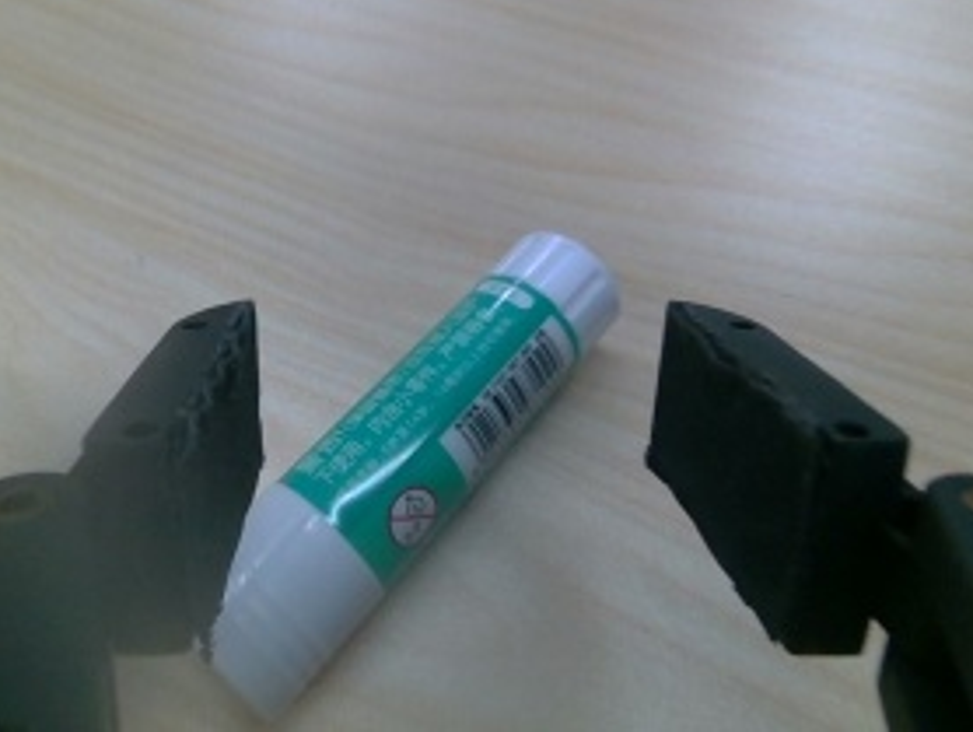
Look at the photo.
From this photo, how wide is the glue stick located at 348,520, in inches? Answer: 0.9 inches
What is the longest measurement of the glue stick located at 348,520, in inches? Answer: 3.8 inches
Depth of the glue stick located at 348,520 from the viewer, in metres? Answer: 0.117 metres
